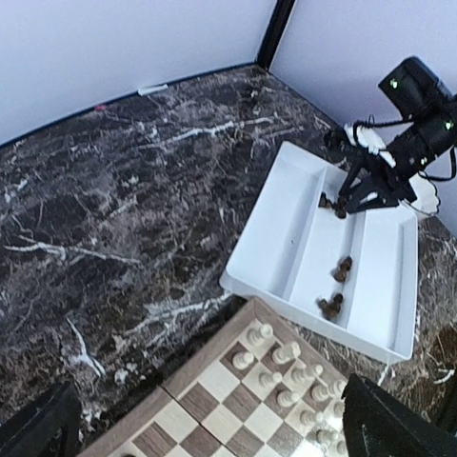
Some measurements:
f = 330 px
**Question:** Report the distance the white tray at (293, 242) lies ahead of the fingertips along the gripper's heading. Report lengths in centimeters. Roughly is fine. Tell me briefly.
**Answer:** 33 cm more.

**Question:** Report the distance the board at (215, 407) lies ahead of the fingertips along the gripper's heading. Report lengths in centimeters. Roughly is fine. Tell me briefly.
**Answer:** 12 cm more.

**Question:** Report the distance the pawn at (287, 352) lies ahead of the fingertips along the gripper's heading. Report lengths in centimeters. Roughly is fine. Tell me briefly.
**Answer:** 16 cm more.

**Question:** Lining up with the board at (215, 407) — what's the left/right and up/down move for the gripper? Report lengths in centimeters. Roughly is fine. Use a full sentence.
**Answer:** The move is 1 cm to the right and 18 cm down.

**Question:** How far does the white tray sit to either side of the jaws? Report lengths in centimeters. Roughly is fine. Tell me briefly.
**Answer:** Maybe 12 cm to the right.

**Question:** what sideways move puts the gripper in line with the pawn at (287, 352)? Report lengths in centimeters. Roughly is fine. Tell me briefly.
**Answer:** That's 8 cm to the right.

